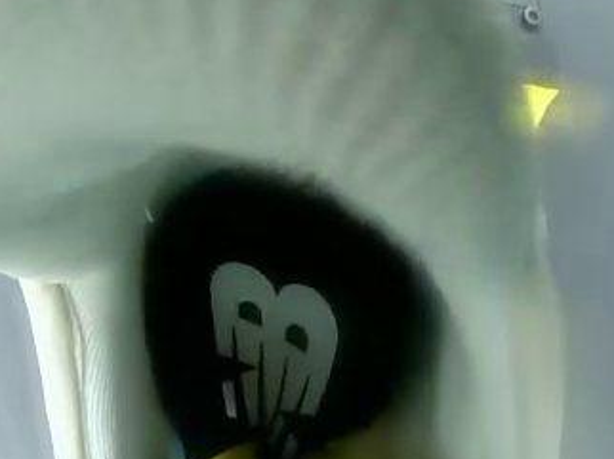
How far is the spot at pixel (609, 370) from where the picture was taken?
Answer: 0.11 metres
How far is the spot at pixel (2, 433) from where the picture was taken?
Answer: 0.14 metres
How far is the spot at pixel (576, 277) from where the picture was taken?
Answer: 0.11 metres
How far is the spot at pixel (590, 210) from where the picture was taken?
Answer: 0.10 metres
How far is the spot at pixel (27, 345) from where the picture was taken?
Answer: 0.14 metres
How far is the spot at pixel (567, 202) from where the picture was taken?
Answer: 0.10 metres
